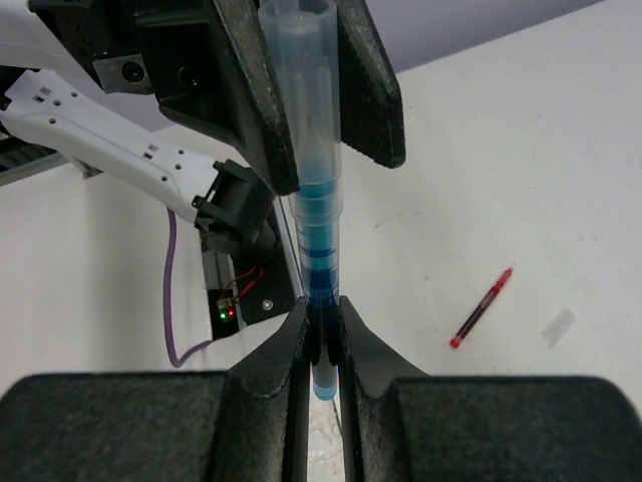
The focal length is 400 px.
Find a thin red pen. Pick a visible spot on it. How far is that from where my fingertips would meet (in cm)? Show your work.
Where the fingertips would meet: pixel (325, 294), depth ~ 14.9 cm
Thin red pen: pixel (494, 291), depth ~ 45.0 cm
Ahead = object depth - fingertip depth = 45.0 - 14.9 = 30.1 cm
Right of the fingertips ~ 19.0 cm
Down from the fingertips ~ 3.3 cm
Distance = sqrt(ahead**2 + right**2 + down**2) = sqrt(30.1**2 + 19.0**2 + 3.3**2) = 35.7 cm
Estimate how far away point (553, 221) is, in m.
0.480
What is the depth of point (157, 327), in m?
0.509
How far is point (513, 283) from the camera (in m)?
0.454
